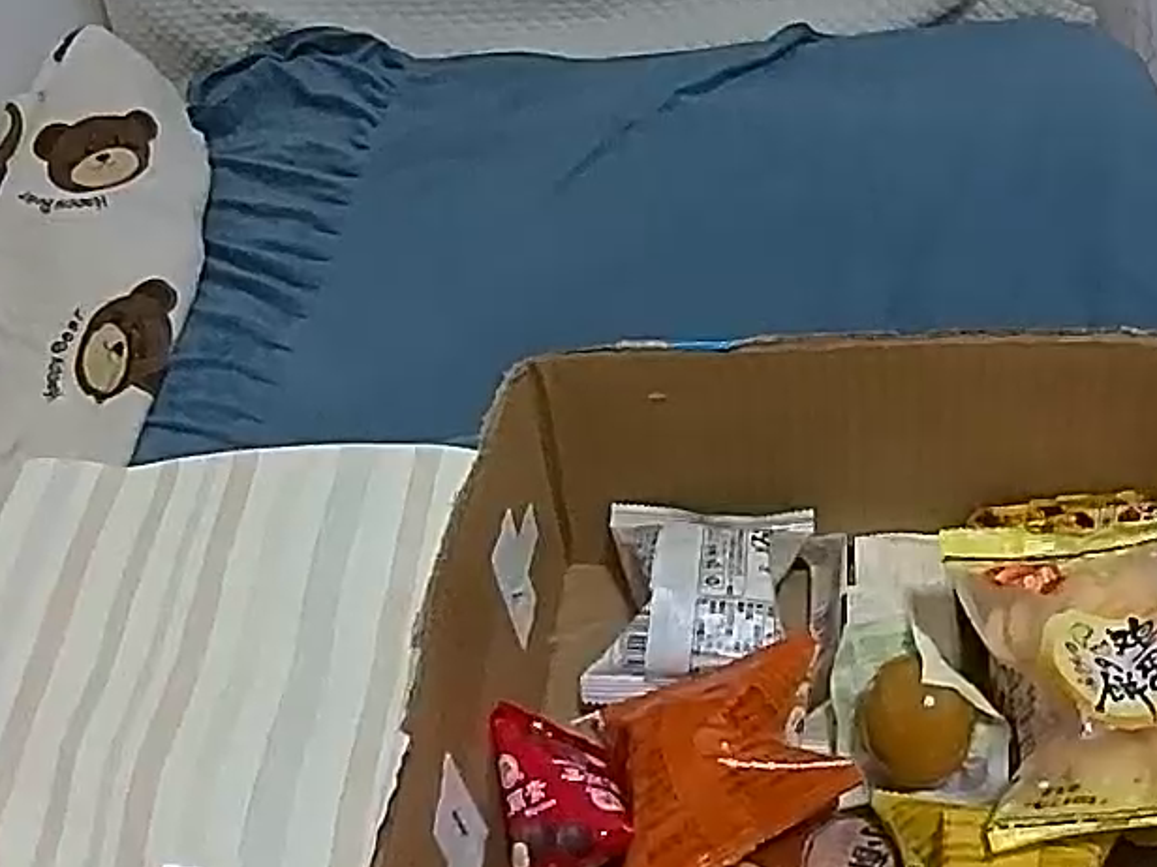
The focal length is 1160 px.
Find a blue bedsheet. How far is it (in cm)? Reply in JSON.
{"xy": [707, 209], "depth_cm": 120.3}
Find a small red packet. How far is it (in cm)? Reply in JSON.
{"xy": [547, 800], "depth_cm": 35.6}
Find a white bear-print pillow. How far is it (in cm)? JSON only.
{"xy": [30, 303], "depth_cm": 108.9}
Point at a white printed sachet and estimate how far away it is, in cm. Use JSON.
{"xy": [707, 584], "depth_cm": 42.2}
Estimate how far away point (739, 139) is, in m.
1.285
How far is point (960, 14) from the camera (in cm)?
144.8
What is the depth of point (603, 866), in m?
0.375
